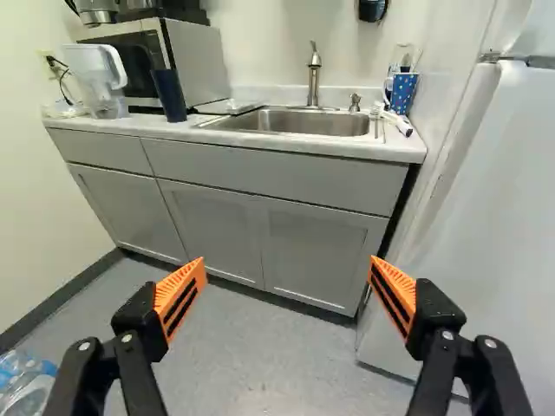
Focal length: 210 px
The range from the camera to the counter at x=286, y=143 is twenty-three inches.
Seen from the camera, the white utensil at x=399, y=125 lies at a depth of twenty-four inches.
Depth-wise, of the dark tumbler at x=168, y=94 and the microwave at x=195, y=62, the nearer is the dark tumbler.
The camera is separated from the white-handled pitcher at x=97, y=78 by twenty-nine inches.
